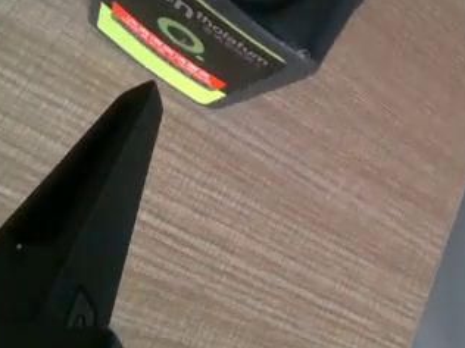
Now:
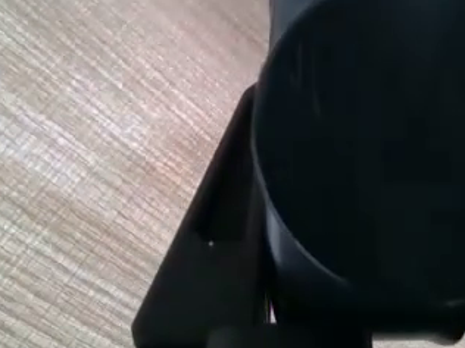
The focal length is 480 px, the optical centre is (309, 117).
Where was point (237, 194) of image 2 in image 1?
on the gripper
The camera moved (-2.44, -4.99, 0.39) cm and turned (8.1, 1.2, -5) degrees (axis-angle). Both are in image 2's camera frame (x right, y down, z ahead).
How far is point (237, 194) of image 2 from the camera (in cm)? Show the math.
In image 1: it moves with the camera, so can't triangulate
Depth ~ 9.1 cm
